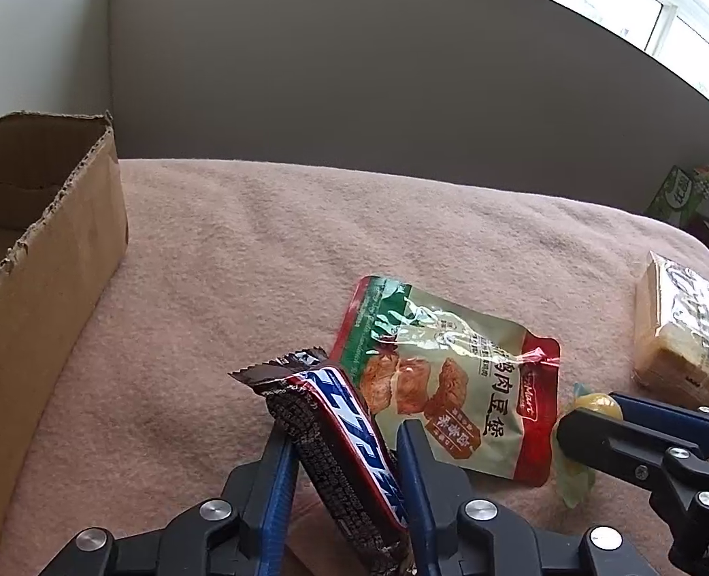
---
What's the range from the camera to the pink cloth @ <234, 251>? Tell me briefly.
Roughly 7.5 in from the viewpoint.
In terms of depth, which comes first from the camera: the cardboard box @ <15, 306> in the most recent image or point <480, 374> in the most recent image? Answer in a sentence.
The closer one is the cardboard box @ <15, 306> in the most recent image.
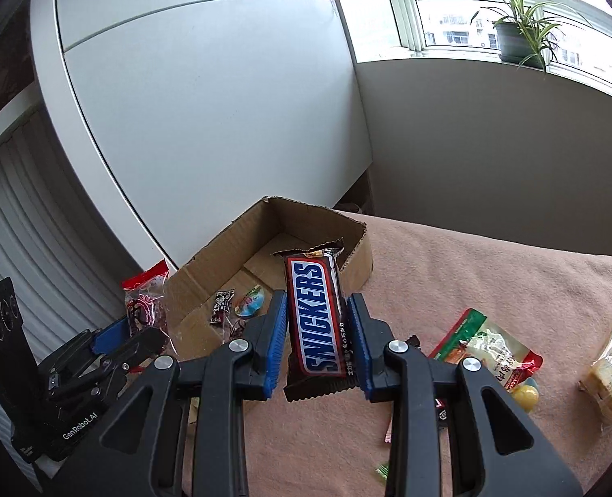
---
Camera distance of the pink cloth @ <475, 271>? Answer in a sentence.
The camera is 8.8 in from the pink cloth @ <475, 271>.
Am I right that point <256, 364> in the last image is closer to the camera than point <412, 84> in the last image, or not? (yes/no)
Yes
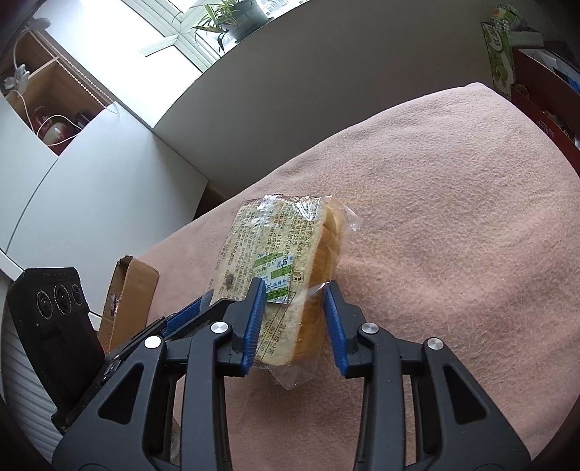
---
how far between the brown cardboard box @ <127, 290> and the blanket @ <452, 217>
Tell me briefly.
Roughly 17.3 in in a straight line.
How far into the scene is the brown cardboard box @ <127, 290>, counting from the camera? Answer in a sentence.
I'd estimate 11.6 in.
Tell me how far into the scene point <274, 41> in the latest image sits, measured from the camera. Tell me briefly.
Somewhere near 16.4 in.
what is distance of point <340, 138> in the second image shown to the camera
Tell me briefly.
22.6 in, roughly.
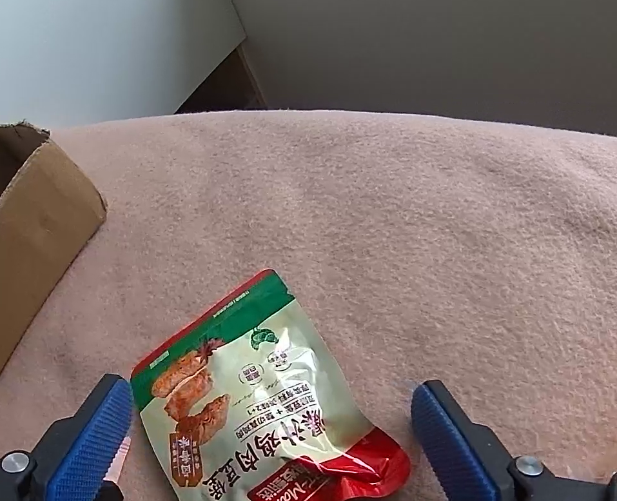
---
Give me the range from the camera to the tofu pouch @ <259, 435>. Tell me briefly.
Estimated at 4.5 in.
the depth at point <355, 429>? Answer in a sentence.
That's 4.4 in.
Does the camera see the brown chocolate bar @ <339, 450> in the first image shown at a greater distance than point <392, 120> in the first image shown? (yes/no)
No
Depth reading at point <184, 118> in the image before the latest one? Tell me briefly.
Approximately 24.1 in.
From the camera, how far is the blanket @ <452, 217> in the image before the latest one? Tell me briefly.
Depth: 5.0 in.
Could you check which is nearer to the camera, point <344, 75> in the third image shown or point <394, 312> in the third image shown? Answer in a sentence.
Pretty sure it's point <394, 312> in the third image shown.
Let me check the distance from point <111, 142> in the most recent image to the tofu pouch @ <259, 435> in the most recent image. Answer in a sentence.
It comes to 9.9 in.
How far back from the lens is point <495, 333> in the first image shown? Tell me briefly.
Approximately 6.9 in.
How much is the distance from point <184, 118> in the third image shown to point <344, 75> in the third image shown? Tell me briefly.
Around 20.1 in.
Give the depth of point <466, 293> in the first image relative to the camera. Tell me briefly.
Somewhere near 8.0 in.
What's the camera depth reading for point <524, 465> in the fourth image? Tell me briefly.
About 2.7 in.
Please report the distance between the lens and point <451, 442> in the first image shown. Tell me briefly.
Looks like 5.4 in.
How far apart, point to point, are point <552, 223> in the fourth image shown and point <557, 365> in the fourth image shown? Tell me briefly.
Best guess: 2.3 in.
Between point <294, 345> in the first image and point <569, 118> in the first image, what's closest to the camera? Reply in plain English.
Point <294, 345> in the first image, by the look of it.
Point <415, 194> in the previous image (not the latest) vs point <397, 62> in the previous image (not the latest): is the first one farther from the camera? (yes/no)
No
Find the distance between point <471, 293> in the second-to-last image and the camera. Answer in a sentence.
It's roughly 3.7 in from the lens.
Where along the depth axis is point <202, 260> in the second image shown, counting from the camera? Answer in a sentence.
I'd estimate 11.6 in.
